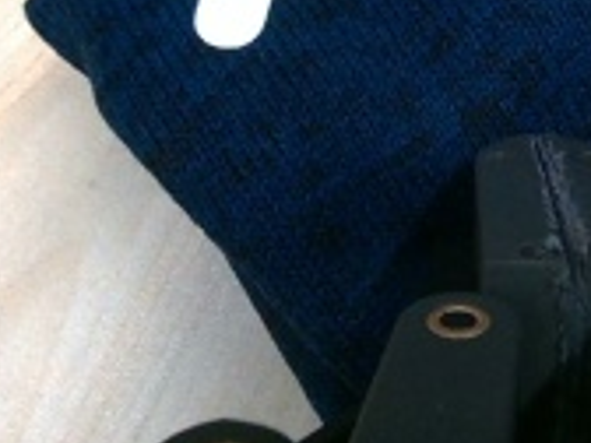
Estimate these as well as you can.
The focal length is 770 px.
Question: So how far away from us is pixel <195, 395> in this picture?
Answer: Approximately 5.6 inches.

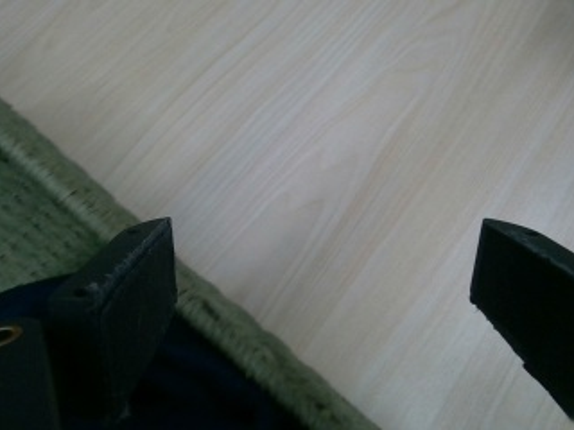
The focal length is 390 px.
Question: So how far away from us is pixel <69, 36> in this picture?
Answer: Approximately 12.5 inches.

